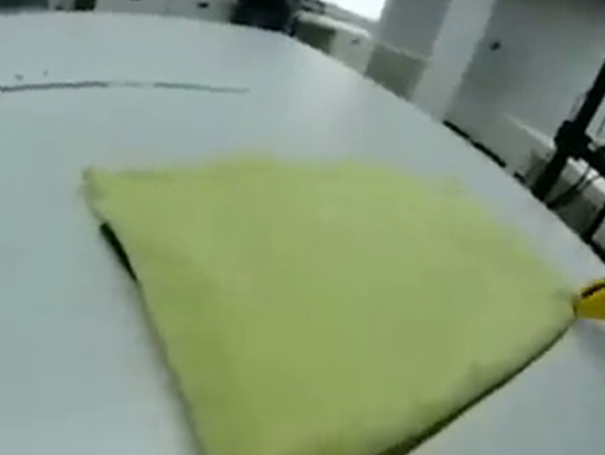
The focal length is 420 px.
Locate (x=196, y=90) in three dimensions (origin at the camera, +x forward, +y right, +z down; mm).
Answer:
(453, -113, -158)

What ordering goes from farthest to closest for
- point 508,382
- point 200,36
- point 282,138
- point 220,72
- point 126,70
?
point 200,36 > point 220,72 > point 126,70 > point 282,138 > point 508,382

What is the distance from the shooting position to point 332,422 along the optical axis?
0.504ft

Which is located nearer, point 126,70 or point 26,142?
point 26,142

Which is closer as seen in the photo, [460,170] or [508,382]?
[508,382]

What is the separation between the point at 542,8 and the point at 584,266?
199.56 inches

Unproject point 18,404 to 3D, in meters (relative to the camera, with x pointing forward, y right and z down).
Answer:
(0.116, -0.100, 0.059)

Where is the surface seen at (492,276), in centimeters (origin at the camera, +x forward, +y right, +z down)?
(31.6, 15.3, 3.3)

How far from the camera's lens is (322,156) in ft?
1.301

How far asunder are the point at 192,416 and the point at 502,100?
5293 mm

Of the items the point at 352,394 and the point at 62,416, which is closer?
the point at 62,416

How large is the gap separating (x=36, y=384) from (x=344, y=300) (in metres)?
0.152

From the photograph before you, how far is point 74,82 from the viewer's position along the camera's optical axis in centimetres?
38.0

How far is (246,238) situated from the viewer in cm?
23.2

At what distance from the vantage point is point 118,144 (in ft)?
0.966

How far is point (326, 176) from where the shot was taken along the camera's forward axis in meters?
0.339

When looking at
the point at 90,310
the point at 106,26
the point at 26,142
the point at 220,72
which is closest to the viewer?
the point at 90,310

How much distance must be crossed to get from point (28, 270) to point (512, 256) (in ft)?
1.263

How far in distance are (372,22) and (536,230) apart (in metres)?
5.164

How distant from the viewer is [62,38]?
0.537 m

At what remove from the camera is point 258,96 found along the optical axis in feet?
1.635

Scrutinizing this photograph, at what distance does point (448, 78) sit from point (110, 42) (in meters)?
4.436

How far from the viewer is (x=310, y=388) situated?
0.539 ft
